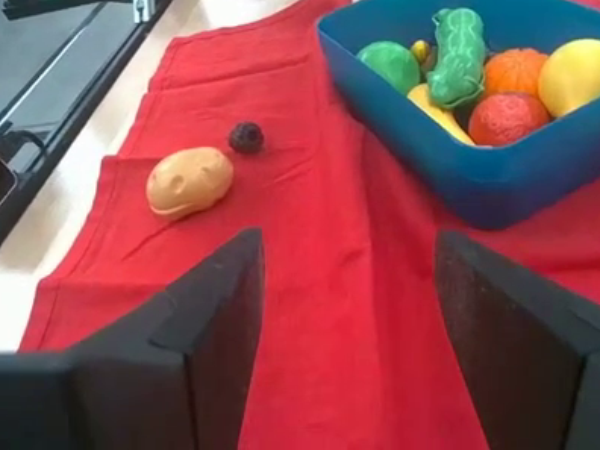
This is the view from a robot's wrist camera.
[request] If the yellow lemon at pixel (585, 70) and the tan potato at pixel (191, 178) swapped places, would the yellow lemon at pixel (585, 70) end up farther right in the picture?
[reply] no
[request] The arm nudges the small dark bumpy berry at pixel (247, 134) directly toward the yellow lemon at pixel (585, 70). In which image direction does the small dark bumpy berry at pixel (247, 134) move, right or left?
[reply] right
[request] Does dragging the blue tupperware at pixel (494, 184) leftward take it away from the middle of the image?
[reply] no
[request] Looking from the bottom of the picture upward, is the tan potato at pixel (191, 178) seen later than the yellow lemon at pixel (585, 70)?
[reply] no
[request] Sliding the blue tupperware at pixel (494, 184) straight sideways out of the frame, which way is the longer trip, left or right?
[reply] left
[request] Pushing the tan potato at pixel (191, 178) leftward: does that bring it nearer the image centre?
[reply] no
